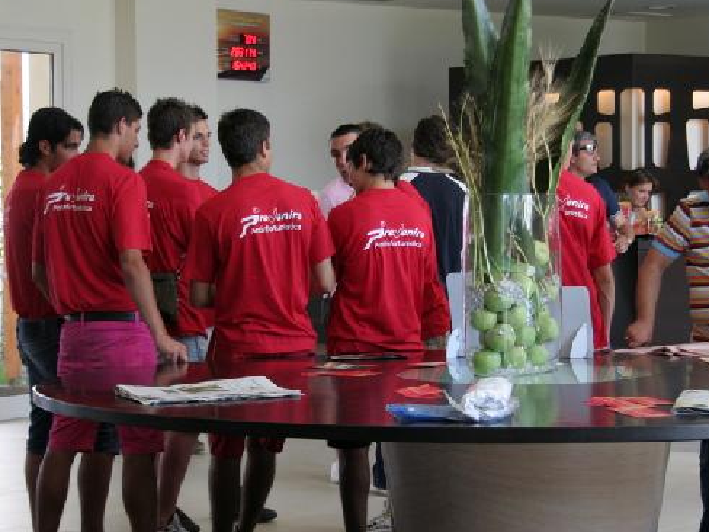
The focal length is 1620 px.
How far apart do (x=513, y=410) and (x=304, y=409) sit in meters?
0.49

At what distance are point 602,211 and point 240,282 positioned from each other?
152cm

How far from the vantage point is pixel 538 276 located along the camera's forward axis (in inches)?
165

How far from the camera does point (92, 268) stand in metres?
5.35

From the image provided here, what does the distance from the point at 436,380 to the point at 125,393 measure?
0.85 m

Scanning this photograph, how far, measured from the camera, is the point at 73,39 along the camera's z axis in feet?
34.1

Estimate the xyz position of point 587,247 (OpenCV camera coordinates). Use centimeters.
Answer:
(87, -7, 601)

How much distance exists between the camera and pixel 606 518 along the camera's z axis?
3.99m

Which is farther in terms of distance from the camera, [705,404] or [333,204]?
[333,204]

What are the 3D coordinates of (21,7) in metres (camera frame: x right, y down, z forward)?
(-2.07, -1.60, 10.08)

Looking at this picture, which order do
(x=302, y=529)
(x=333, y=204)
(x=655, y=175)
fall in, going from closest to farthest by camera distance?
1. (x=302, y=529)
2. (x=333, y=204)
3. (x=655, y=175)

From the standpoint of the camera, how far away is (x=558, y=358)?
449 cm

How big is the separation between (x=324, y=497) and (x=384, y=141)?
2143 mm

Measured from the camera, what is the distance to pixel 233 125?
5.44m

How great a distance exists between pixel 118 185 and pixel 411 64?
361 inches

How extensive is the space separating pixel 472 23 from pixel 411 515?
1309mm

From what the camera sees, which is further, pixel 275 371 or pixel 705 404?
pixel 275 371

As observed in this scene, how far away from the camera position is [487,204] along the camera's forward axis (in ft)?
13.8

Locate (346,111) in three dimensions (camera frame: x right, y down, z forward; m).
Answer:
(-0.07, -1.32, 13.83)

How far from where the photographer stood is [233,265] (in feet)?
17.3

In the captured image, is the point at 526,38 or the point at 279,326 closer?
the point at 526,38

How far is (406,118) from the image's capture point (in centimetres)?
1422

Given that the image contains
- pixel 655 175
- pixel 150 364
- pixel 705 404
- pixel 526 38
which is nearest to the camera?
pixel 705 404
